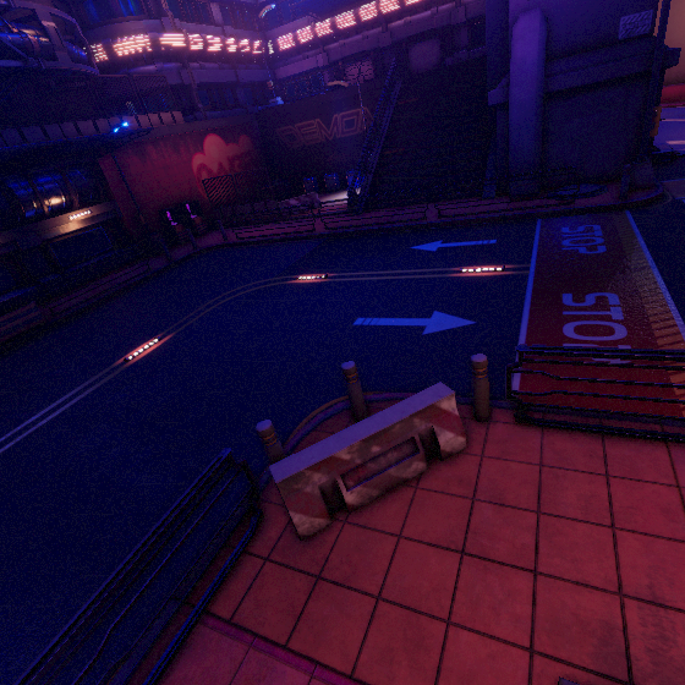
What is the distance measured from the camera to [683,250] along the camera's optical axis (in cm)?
942

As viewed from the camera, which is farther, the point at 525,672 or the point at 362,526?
the point at 362,526

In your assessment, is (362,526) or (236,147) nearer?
(362,526)

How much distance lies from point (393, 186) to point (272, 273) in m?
9.38

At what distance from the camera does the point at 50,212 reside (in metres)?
19.0

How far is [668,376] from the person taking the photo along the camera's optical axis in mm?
5866

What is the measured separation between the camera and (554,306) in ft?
27.6

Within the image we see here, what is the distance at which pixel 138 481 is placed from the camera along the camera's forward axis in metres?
6.46

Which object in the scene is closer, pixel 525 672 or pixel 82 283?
pixel 525 672

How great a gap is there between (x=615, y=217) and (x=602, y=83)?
5.81 m

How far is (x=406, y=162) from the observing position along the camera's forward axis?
2135cm

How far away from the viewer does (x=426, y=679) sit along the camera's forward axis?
125 inches

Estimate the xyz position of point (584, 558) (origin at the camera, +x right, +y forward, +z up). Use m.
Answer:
(2.39, 3.72, -2.14)

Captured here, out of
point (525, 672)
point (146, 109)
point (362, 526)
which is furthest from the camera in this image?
point (146, 109)

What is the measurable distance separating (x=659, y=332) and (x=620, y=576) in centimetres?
512

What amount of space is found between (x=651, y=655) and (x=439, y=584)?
1722 millimetres

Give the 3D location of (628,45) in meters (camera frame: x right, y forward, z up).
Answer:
(10.03, 13.81, 10.37)

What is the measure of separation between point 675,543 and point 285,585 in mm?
3953

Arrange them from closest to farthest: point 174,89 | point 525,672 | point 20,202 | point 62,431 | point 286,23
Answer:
point 525,672, point 62,431, point 20,202, point 174,89, point 286,23

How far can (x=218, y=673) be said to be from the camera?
3585 millimetres

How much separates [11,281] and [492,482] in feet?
70.2

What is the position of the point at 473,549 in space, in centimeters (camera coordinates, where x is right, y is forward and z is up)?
(140, 404, -221)

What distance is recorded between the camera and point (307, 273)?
46.5 ft
